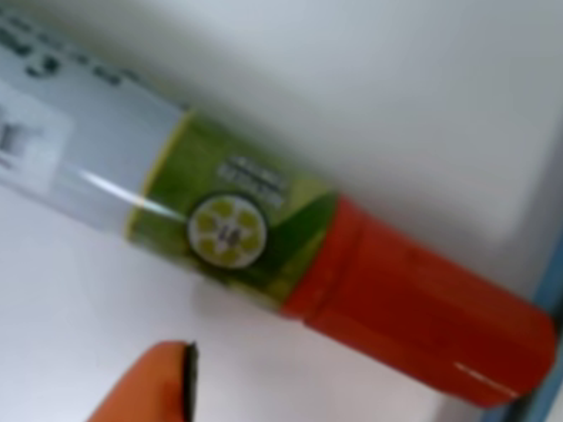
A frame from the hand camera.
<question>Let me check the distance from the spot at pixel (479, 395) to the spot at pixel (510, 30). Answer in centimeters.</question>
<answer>5.3cm</answer>
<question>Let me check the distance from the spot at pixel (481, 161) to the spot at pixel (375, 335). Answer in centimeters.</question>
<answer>3.4cm</answer>
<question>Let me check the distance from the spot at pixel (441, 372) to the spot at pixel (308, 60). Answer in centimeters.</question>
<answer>4.8cm</answer>
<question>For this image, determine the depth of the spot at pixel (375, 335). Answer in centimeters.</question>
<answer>6.2cm</answer>
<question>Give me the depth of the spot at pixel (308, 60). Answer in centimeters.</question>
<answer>7.4cm</answer>
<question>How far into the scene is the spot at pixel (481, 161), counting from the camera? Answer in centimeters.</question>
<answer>7.8cm</answer>
